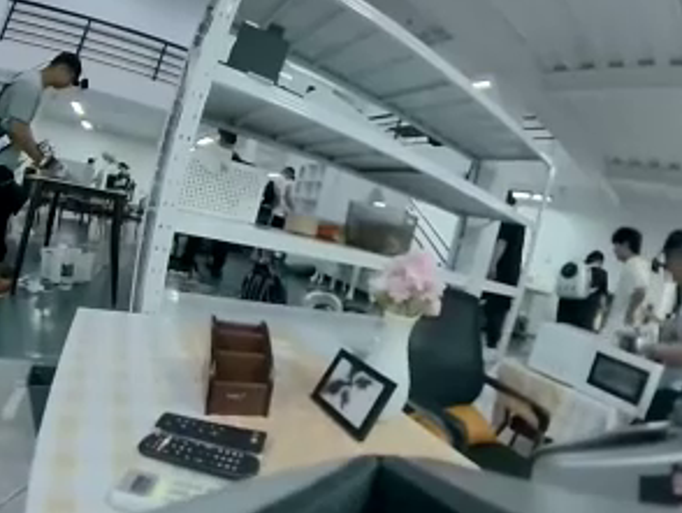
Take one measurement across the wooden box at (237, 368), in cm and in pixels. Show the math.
True span ≈ 10.2 cm
Endpoints: (210, 366), (273, 371)
Span in the image = √((273 − 210)² + (371 − 366)²) = 63 px
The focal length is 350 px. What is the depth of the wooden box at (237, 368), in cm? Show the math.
Depth = focal length × true span ÷ span in the image = 350 × 10.2 ÷ 63 = 56.7 cm
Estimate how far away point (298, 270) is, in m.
4.793
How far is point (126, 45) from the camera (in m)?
4.301
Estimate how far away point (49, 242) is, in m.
2.349
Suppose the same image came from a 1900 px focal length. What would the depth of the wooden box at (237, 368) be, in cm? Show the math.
Depth = focal length × true span ÷ span in the image = 1900 × 10.2 ÷ 63 = 307.6 cm
